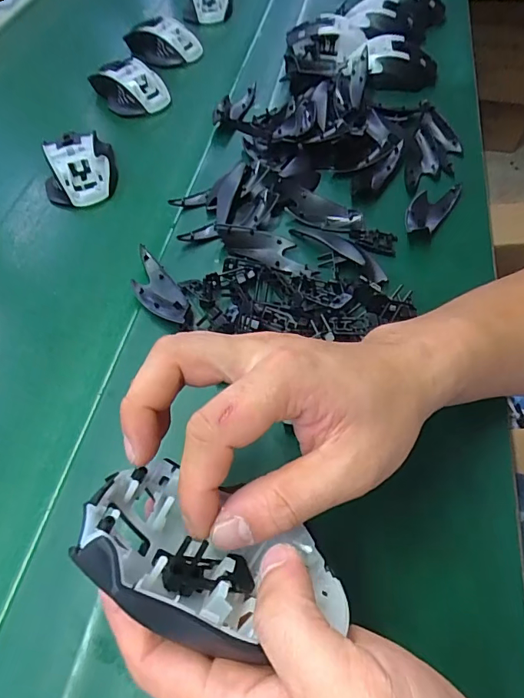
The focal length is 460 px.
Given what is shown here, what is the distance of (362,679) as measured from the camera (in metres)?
0.144

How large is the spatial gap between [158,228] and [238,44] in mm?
362

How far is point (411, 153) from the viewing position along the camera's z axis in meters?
0.486

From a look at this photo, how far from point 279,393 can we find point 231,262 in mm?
224

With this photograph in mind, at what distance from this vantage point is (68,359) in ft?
1.222

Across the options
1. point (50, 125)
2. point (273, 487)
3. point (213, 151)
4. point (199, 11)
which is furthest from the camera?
point (50, 125)

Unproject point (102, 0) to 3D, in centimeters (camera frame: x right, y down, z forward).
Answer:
(-33.7, -73.6, 96.1)

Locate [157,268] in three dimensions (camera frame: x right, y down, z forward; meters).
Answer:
(-0.093, -0.072, 0.407)

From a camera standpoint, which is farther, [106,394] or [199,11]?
[199,11]

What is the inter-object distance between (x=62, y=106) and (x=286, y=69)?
875 millimetres

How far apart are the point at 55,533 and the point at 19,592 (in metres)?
0.037

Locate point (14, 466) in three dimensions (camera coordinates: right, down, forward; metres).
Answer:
(-0.175, 0.083, 0.323)

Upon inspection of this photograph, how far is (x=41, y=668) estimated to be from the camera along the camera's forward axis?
0.255 metres

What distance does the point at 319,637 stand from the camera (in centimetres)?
15.4

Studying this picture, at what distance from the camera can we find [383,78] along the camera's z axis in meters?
0.546

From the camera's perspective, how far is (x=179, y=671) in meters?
0.172

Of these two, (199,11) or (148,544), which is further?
(199,11)

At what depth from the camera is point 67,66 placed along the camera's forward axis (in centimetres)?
110.0

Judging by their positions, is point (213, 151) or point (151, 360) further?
point (213, 151)

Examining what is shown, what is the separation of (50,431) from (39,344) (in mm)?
83

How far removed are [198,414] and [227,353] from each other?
0.035 meters

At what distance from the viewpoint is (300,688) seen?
147 mm

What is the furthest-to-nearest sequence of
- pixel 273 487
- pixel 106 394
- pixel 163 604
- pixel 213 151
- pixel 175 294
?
pixel 213 151, pixel 175 294, pixel 106 394, pixel 273 487, pixel 163 604
